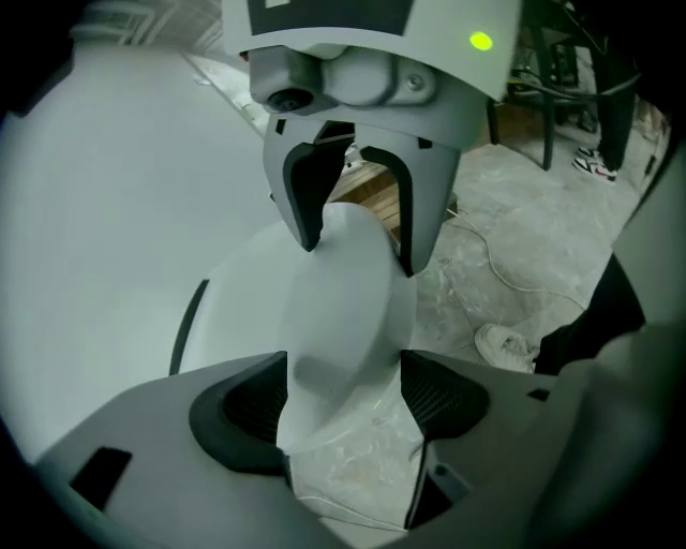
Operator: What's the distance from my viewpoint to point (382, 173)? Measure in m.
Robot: 0.802
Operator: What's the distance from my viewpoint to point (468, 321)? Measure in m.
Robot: 0.454
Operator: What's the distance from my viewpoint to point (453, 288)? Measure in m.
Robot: 0.529
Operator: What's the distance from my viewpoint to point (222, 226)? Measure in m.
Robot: 0.735
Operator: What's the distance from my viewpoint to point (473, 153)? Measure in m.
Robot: 0.765
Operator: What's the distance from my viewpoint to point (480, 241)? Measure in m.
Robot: 0.542
